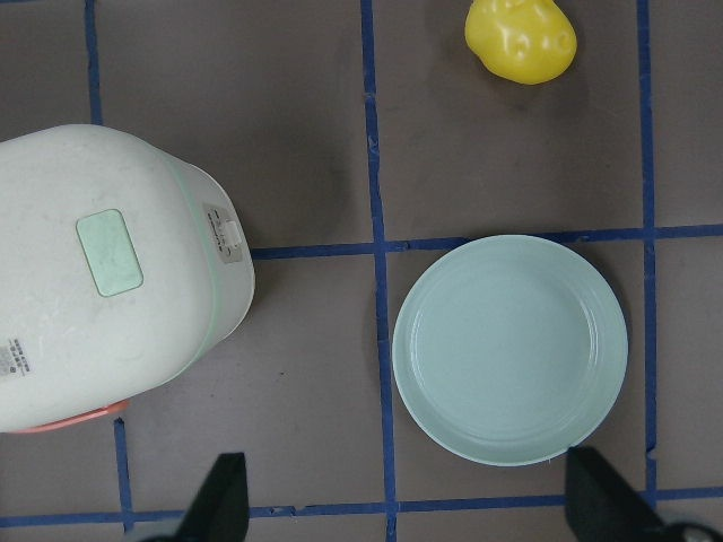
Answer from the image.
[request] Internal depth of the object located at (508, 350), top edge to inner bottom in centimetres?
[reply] Approx. 1.3 cm.
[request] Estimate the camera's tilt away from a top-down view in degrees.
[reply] Approx. 5°.
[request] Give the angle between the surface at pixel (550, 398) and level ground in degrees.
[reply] Approx. 2°.
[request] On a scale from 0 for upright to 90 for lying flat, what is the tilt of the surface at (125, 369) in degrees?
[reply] Approx. 67°.
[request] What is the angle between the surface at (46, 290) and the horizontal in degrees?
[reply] Approx. 2°.
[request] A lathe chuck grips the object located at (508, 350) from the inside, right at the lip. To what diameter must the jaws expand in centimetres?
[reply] Approx. 18.9 cm.
